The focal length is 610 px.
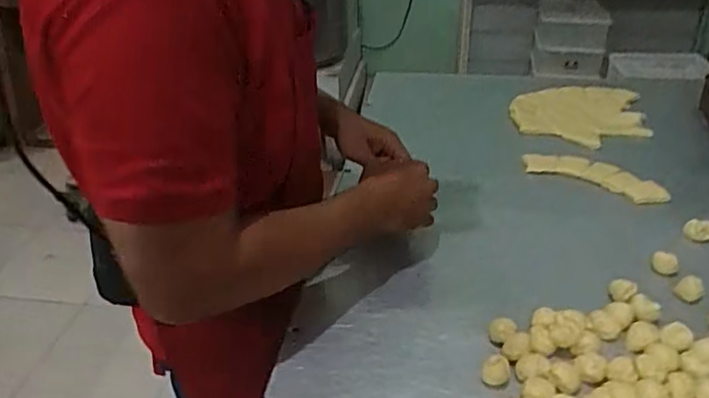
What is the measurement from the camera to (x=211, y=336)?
74.7cm

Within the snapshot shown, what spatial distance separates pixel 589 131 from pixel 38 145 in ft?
7.229

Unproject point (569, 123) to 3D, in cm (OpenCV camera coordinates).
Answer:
(37.4, -13.2, 106.2)

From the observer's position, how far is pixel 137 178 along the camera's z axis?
52.2 cm

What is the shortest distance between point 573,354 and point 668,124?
2.173 feet

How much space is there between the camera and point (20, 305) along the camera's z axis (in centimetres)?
198.2

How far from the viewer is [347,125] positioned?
82.1 centimetres

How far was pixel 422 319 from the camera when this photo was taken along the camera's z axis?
2.262ft

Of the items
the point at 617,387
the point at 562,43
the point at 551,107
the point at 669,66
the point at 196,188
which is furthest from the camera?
the point at 562,43

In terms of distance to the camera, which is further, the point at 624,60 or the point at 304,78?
the point at 624,60

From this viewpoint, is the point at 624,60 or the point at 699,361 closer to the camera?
the point at 699,361

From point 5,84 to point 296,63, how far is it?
212.2 centimetres

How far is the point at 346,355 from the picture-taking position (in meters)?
0.643

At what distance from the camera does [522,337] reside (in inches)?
24.68

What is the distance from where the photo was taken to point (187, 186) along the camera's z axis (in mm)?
511

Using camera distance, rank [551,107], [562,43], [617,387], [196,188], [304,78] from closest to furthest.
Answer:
[196,188] → [617,387] → [304,78] → [551,107] → [562,43]

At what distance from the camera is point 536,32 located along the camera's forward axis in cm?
263.9

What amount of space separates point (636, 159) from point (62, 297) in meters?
1.802

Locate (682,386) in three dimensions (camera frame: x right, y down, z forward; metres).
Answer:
(0.310, 0.177, 0.581)

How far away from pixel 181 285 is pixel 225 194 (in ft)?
0.316

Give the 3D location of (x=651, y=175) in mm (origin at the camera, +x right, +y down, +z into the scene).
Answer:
(438, -34, 903)

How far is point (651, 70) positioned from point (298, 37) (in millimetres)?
1947

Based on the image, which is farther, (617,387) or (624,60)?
(624,60)
